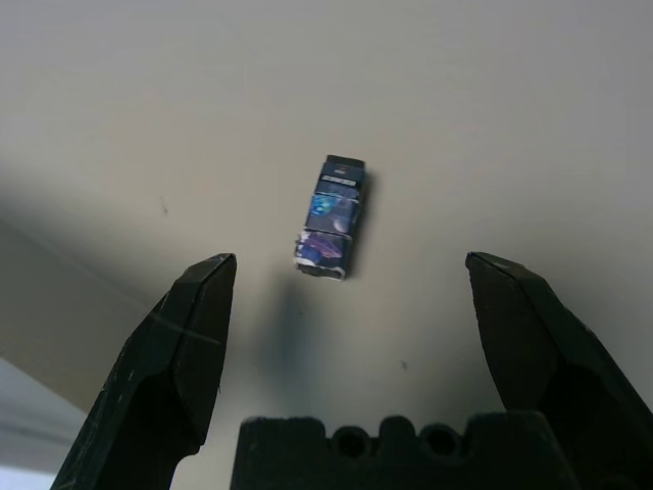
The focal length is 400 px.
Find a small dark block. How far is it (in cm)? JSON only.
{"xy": [332, 214], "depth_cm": 14.2}
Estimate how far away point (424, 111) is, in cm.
17.1
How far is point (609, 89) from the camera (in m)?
0.165
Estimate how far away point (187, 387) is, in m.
0.081
